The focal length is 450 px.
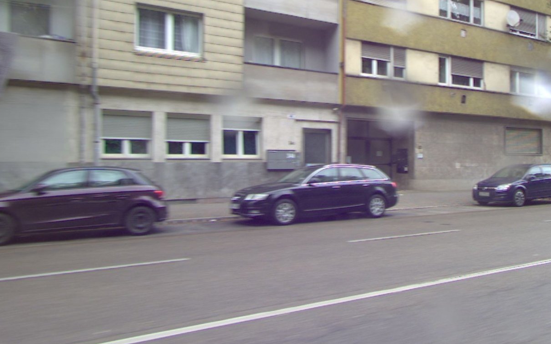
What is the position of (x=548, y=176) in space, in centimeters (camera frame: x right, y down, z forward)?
(1027, 19, 1583)

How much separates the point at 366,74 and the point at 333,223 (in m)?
9.51

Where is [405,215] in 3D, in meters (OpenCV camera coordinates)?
(3.31, 1.06, 11.13)

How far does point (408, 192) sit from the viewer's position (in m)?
17.2

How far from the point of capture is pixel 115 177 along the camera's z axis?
31.4 feet

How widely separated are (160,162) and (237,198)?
4370mm

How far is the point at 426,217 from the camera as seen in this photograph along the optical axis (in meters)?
10.4

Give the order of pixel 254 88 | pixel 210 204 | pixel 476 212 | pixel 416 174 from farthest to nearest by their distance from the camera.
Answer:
pixel 416 174 → pixel 254 88 → pixel 210 204 → pixel 476 212

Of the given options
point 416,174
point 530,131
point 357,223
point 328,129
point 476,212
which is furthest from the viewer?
point 530,131

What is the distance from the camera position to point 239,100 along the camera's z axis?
51.0ft

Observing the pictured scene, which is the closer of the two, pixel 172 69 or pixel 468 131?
pixel 172 69

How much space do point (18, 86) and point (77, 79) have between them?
1.43 m

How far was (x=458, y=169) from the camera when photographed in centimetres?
2015

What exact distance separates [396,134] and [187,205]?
11037 millimetres

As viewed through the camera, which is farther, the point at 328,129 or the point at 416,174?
the point at 416,174

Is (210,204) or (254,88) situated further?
(254,88)

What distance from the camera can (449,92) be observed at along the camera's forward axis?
19.3 m

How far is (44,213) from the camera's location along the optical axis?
9.05 meters

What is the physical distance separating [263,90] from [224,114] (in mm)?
1588

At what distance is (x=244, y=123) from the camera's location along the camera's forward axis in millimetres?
15880

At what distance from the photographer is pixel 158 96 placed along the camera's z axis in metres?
14.4

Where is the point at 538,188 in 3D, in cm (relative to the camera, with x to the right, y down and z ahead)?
(964, 61, 1554)

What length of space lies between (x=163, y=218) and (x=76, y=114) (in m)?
4.64
